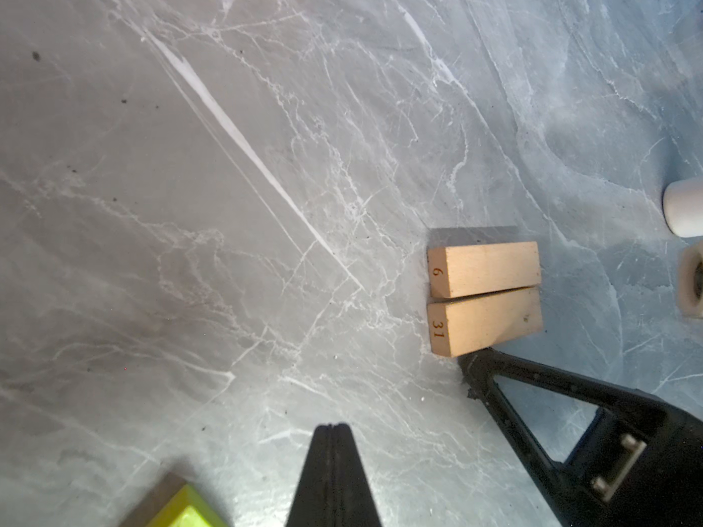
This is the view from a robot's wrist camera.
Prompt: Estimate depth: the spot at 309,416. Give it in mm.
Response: Depth: 151 mm.

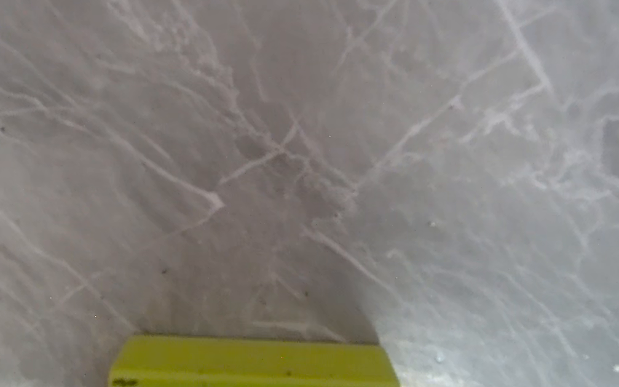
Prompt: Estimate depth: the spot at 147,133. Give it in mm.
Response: Depth: 85 mm.

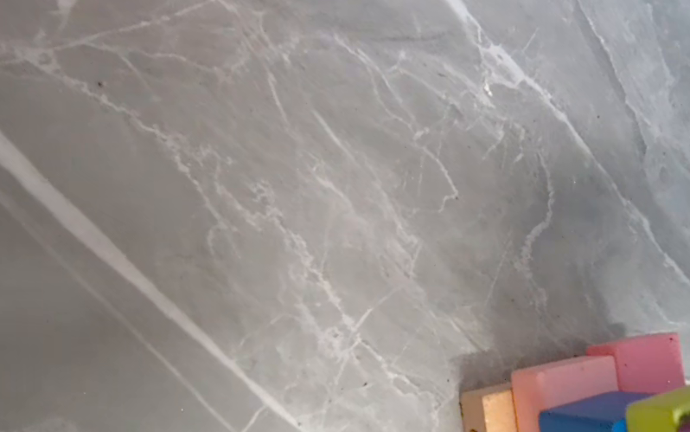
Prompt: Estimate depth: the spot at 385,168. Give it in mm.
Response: Depth: 182 mm.

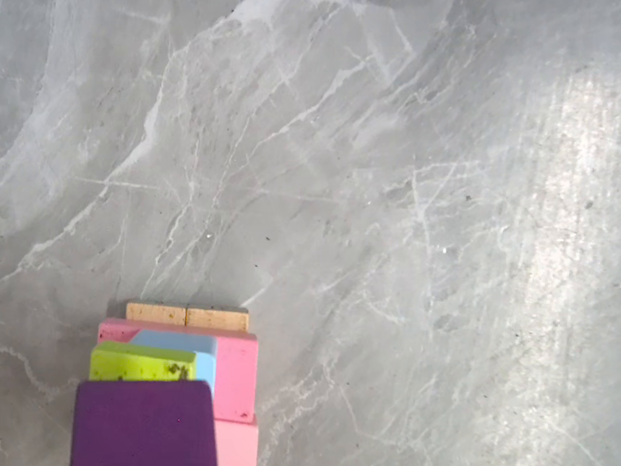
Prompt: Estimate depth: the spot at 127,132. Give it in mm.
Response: Depth: 201 mm.

